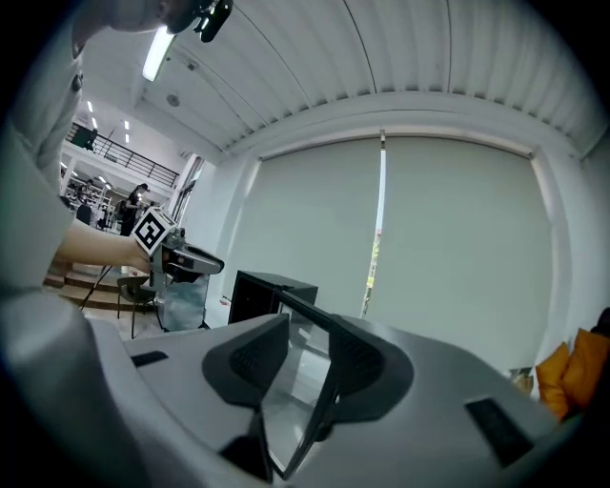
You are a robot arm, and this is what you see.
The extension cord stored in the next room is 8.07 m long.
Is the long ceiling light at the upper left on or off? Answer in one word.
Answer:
On
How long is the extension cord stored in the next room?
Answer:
8.07 m
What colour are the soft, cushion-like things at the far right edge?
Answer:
Orange
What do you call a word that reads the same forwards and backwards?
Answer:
A palindrome
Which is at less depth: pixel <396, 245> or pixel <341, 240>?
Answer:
pixel <396, 245>
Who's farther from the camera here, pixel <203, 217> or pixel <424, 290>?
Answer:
pixel <203, 217>
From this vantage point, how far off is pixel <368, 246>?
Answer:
About 106.9 centimeters.
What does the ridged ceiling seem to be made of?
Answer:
Corrugated metal
